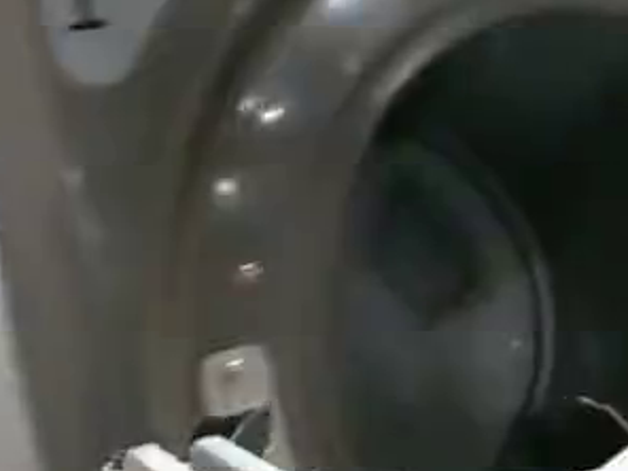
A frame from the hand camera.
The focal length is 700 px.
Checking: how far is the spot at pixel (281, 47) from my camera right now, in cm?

39 cm

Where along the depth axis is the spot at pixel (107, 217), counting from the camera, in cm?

35 cm

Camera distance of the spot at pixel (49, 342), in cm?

36 cm

